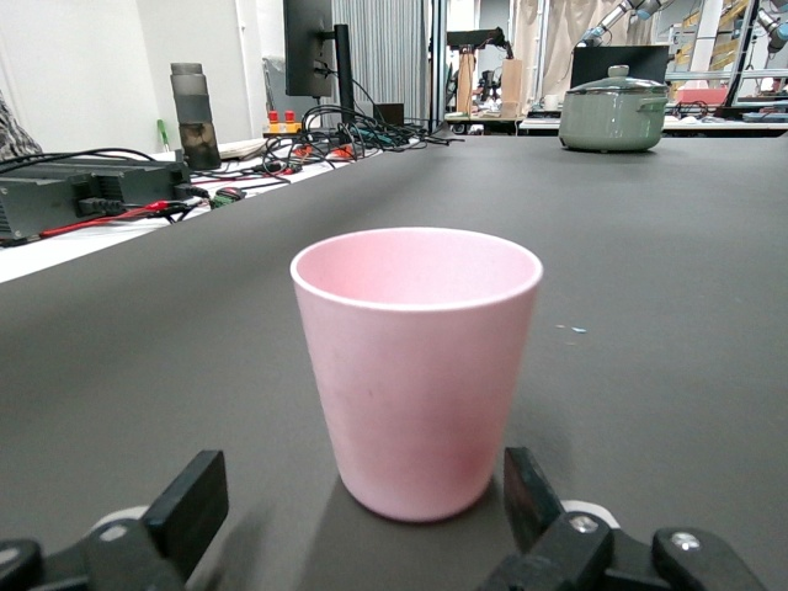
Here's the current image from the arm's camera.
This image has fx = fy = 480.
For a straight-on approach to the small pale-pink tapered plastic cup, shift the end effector 1.5 cm to the right and 5.0 cm up.
